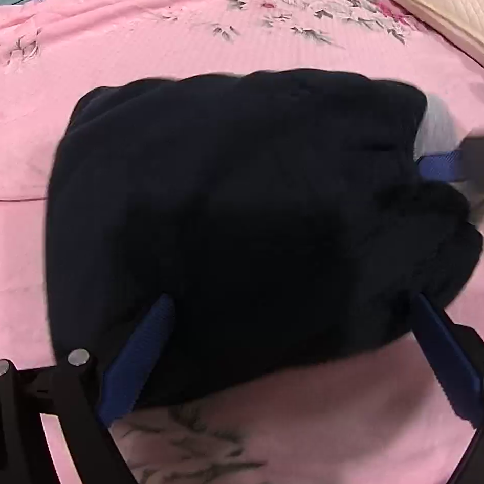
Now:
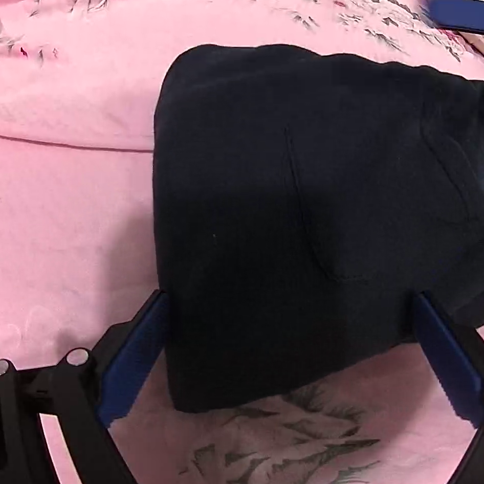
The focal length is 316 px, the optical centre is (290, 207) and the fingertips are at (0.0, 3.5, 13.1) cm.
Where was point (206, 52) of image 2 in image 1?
[90, 98]
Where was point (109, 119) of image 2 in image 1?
[32, 171]
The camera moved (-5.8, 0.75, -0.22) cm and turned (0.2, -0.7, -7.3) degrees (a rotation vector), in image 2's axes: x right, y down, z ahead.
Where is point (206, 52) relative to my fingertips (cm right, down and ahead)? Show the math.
In image 1: (90, 98)
Lens distortion: too large to triangulate
Estimated depth ≈ 15.4 cm
Right of the camera ≈ -4.6 cm
Down from the camera ≈ -8.5 cm
From the fingertips = (right, down, depth) − fingertips = (-4.6, -8.5, 15.4) − (0.0, 3.5, 13.1) = (-4.6, -12.0, 2.3) cm
Between the fingers? no
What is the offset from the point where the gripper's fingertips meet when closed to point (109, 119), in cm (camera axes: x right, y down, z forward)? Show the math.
In image 1: (32, 171)
Lens distortion: too large to triangulate
Estimated depth ≈ 16.8 cm
Right of the camera ≈ -11.3 cm
Down from the camera ≈ -5.5 cm
From the fingertips = (right, down, depth) − fingertips = (-11.3, -5.5, 16.8) − (0.0, 3.5, 13.1) = (-11.3, -9.0, 3.7) cm
Between the fingers? no
